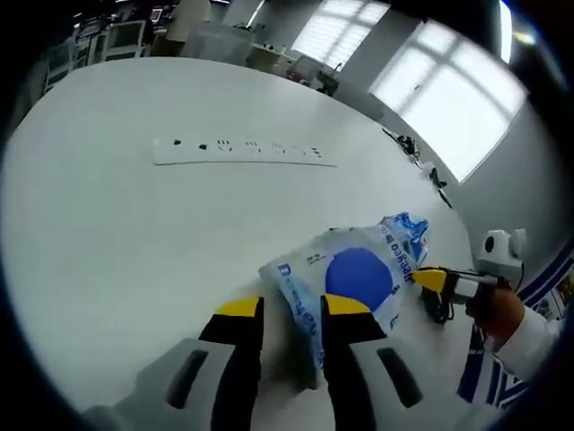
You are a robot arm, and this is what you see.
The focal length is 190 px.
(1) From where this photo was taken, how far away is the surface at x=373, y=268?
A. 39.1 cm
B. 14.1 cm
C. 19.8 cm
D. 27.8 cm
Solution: C. 19.8 cm
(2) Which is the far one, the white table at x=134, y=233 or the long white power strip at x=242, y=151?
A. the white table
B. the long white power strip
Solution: B. the long white power strip
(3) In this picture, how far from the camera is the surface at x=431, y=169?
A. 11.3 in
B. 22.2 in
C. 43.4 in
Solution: C. 43.4 in
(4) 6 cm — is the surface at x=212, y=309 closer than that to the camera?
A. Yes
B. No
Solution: B. No
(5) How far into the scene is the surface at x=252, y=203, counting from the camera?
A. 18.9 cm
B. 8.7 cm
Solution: A. 18.9 cm
